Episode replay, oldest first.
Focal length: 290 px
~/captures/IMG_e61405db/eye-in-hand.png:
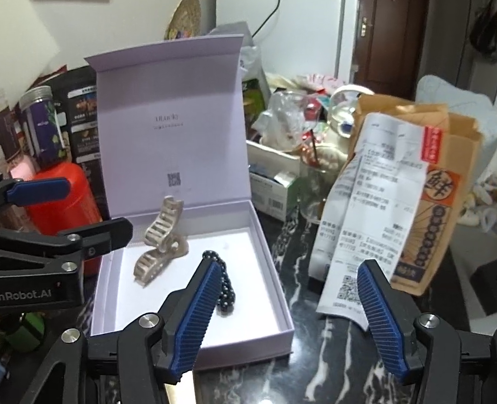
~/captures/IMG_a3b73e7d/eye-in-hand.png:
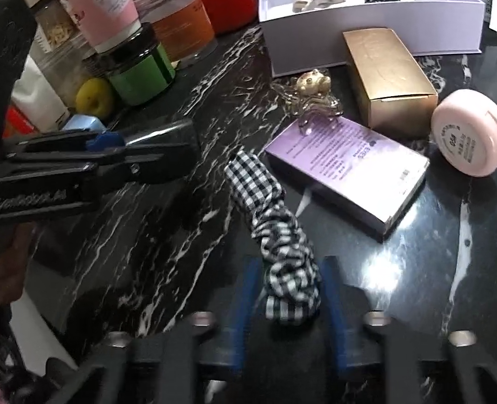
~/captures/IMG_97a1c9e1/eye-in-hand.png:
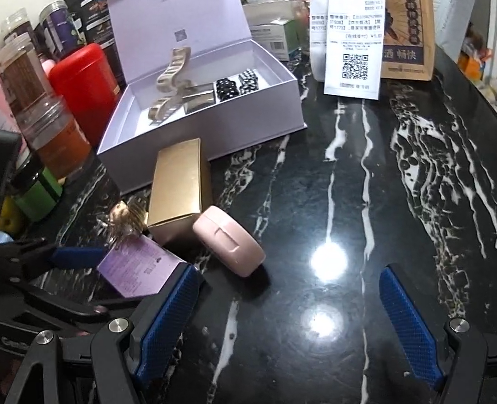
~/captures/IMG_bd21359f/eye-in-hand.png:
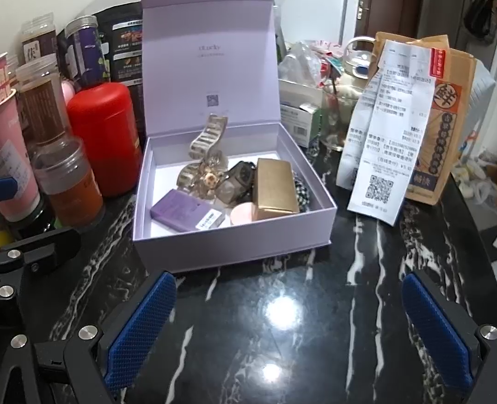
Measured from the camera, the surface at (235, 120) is 45cm away.
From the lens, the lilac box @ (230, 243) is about 30cm away.
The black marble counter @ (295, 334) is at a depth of 25cm.
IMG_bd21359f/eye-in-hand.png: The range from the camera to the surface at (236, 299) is 29cm.
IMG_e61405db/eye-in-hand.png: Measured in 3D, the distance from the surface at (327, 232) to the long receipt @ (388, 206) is 8cm.
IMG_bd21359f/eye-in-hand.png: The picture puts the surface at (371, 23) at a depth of 298cm.
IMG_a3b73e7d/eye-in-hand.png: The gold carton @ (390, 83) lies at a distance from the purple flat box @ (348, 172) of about 6cm.
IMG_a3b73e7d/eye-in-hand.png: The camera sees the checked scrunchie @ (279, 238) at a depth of 12cm.
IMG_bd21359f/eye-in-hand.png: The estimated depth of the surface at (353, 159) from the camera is 37cm.
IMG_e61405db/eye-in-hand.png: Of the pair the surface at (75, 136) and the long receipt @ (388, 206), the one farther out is the surface at (75, 136).
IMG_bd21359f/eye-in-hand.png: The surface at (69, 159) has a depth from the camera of 30cm.
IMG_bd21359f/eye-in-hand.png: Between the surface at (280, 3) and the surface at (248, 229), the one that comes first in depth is the surface at (248, 229).
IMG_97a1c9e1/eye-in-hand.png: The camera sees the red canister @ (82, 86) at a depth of 35cm.
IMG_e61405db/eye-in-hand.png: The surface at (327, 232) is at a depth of 33cm.
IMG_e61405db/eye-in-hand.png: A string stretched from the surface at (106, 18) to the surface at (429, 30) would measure 371cm.
